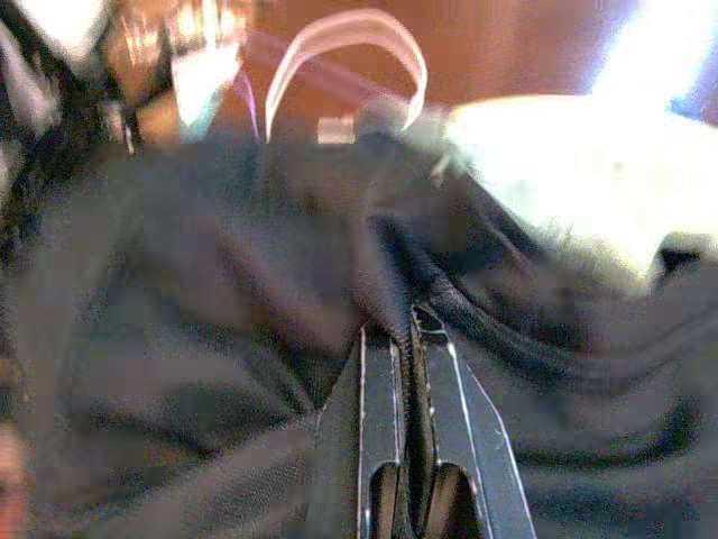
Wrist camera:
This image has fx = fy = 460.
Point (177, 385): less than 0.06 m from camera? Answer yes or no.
no
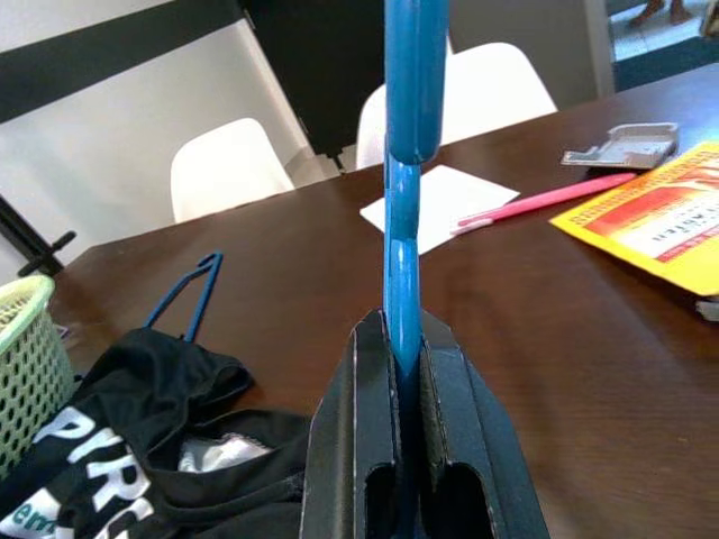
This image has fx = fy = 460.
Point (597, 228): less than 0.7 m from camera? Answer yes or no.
yes
